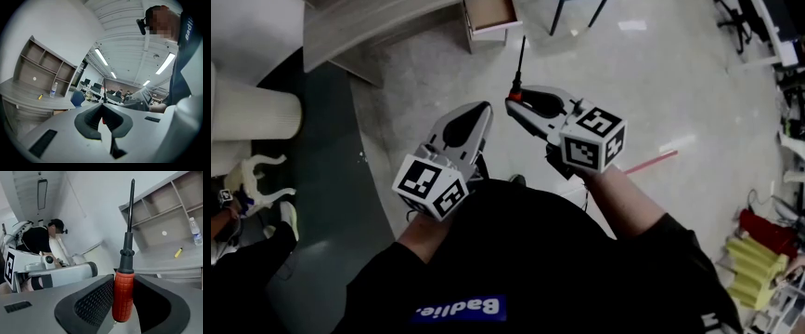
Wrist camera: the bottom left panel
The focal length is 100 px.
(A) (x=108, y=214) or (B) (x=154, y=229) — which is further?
(A) (x=108, y=214)

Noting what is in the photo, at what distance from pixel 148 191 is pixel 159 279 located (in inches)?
34.16

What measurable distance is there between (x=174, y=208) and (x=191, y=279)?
70.7 centimetres

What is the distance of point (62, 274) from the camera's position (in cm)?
14.2

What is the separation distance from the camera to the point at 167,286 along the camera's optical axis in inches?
2.88

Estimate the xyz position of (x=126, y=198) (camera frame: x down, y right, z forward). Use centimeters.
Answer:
(-61.5, 27.4, 95.3)

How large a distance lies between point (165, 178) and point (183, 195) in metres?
0.215

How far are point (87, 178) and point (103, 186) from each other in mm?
410

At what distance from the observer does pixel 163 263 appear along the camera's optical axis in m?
0.642

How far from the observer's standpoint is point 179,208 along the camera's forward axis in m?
0.608

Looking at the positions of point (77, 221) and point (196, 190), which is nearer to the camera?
point (196, 190)

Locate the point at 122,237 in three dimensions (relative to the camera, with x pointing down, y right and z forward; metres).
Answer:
(-0.204, 0.302, 1.344)

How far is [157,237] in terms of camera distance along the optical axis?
3.081 ft

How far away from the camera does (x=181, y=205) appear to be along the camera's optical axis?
0.502m

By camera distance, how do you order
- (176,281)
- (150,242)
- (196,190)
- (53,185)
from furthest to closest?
(53,185)
(150,242)
(176,281)
(196,190)

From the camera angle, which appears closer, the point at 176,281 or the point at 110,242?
the point at 176,281

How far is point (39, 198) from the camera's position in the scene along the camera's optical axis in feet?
6.271

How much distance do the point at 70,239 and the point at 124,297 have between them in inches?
127.81

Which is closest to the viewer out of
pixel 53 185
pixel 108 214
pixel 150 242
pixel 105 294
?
pixel 105 294

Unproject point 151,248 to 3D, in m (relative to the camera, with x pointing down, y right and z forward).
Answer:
(-0.032, 0.561, 1.002)

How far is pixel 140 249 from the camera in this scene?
3.479ft

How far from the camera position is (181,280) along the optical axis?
0.786m

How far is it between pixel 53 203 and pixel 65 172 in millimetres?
1581
